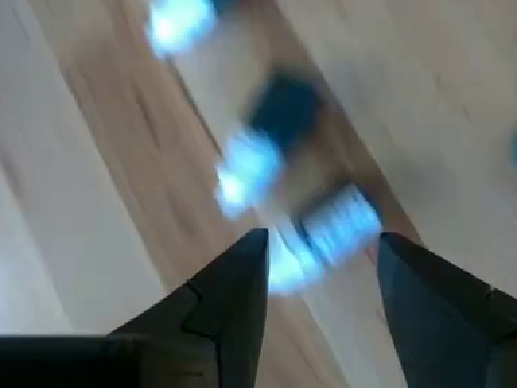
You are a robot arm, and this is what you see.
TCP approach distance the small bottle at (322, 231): 20 mm
